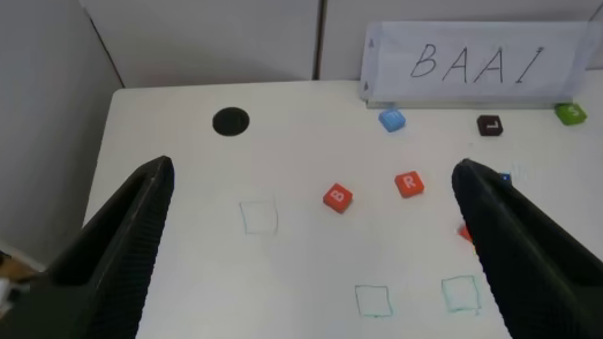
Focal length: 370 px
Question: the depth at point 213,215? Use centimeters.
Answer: 51 centimeters

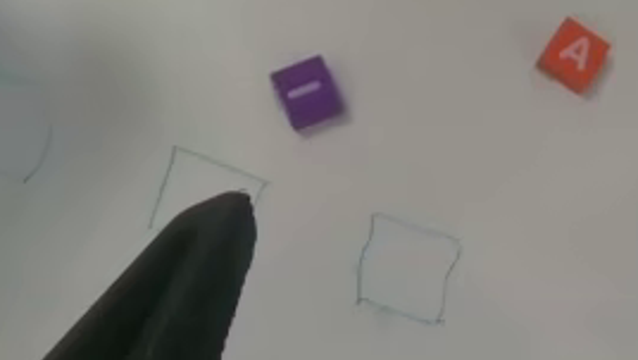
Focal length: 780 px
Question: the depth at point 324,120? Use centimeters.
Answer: 42 centimeters

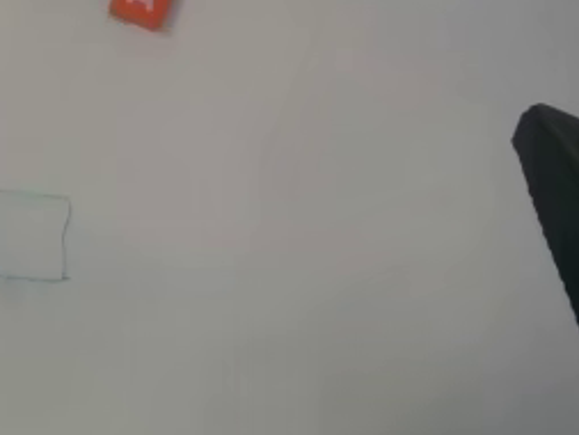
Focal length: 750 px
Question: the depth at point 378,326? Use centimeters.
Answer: 45 centimeters

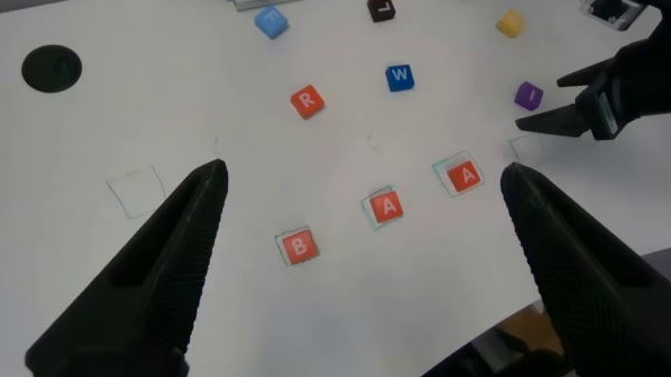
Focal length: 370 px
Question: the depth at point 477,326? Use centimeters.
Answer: 44 centimeters

